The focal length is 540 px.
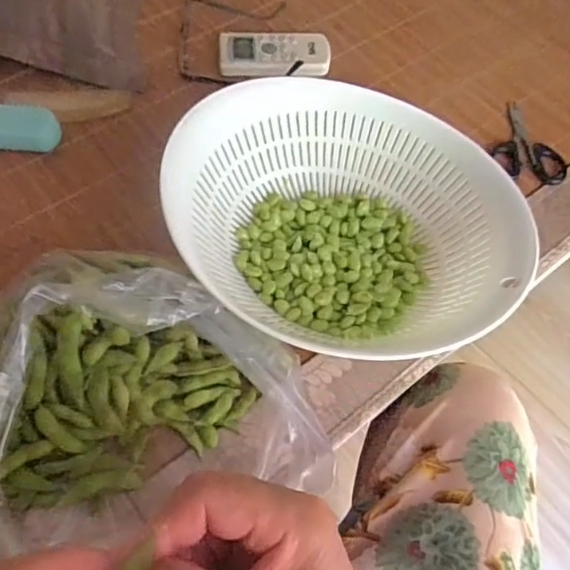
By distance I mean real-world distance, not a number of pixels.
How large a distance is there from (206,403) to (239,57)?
40.7 centimetres

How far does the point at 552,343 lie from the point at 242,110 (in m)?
0.863

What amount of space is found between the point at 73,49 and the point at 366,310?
430 millimetres

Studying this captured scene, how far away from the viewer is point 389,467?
44.8 centimetres

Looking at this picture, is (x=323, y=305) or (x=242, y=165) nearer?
(x=323, y=305)

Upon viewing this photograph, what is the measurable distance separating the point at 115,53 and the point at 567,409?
0.961 m

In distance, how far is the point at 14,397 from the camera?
0.355m

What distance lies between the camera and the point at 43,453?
14.92 inches

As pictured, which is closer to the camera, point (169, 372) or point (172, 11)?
point (169, 372)

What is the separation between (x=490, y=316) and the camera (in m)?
0.373

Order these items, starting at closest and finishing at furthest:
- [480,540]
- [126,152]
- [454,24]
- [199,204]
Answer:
[480,540] → [199,204] → [126,152] → [454,24]

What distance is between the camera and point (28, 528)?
1.211 ft

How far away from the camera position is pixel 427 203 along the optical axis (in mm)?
501

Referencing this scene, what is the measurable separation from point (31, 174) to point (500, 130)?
1.625 ft

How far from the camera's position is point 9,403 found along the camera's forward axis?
352mm

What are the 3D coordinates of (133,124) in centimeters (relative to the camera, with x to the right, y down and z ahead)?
(-15.9, -16.9, 58.0)

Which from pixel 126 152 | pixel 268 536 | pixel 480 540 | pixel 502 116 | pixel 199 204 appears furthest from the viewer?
pixel 502 116

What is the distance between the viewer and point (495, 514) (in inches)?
16.02

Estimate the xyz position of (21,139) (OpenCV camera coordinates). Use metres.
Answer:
(-0.261, -0.144, 0.547)

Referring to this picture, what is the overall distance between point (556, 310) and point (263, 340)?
0.888m

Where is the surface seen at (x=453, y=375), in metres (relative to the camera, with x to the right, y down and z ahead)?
(0.147, 0.079, 0.473)

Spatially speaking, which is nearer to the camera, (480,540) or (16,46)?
(480,540)

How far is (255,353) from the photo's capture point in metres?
0.404
